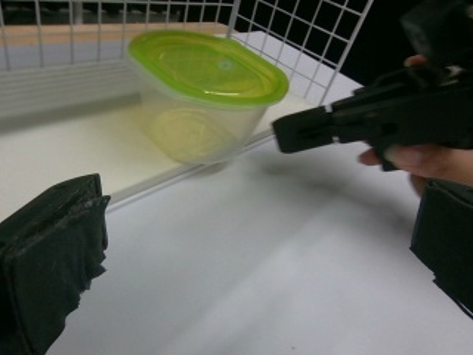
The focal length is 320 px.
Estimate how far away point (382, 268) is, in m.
0.224
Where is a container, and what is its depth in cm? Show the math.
Pixel: (200, 126)
Opposite edges: (128, 48), (251, 131)
Size in pixels = √((251 − 128)² + (131 − 48)²) = 148 px
Real size ≈ 9.3 cm
Distance from the camera = focal length × real size / size in pixels = 320 × 9.3 / 148 = 20.1 cm
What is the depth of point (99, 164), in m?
0.204
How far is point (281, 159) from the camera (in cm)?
29.3
